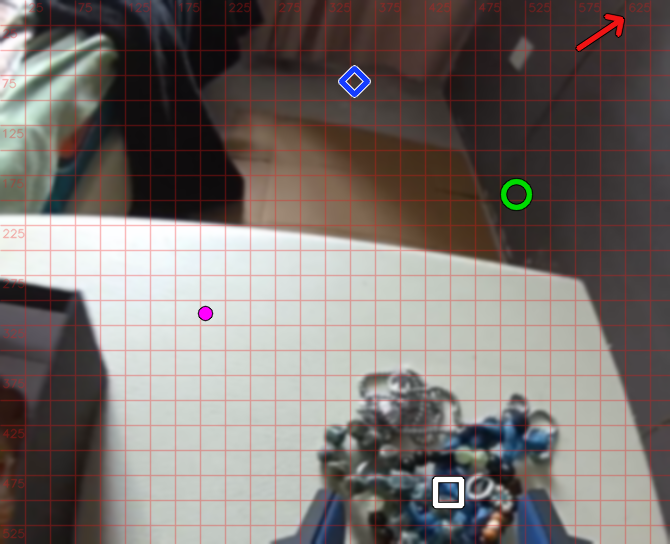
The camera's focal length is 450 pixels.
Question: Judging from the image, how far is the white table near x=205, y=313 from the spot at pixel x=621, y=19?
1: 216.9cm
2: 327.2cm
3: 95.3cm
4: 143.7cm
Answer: 3

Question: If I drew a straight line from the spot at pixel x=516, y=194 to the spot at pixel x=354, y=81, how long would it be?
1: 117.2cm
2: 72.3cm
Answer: 2

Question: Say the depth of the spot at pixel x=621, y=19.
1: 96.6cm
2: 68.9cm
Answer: 2

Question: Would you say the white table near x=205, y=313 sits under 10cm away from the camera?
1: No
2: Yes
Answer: 1

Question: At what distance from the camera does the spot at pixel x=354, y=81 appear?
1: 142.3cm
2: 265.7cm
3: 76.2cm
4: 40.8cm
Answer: 1

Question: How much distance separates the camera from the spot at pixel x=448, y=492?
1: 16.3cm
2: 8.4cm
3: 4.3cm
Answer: 1

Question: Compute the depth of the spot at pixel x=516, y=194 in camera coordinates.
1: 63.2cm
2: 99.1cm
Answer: 2

